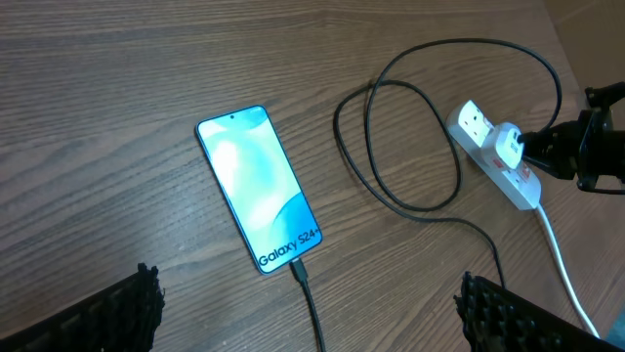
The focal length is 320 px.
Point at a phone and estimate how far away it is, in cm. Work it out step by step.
Pixel: (248, 160)
Edges: (227, 114), (293, 259)
Size in pixels = √((293 - 227)² + (259 - 114)²) = 159 px
Real size ≈ 15.6 cm
Distance = focal length × real size / size in pixels = 320 × 15.6 / 159 = 31.4 cm
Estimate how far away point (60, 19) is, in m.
0.268
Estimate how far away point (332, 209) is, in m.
0.354
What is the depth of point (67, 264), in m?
0.237
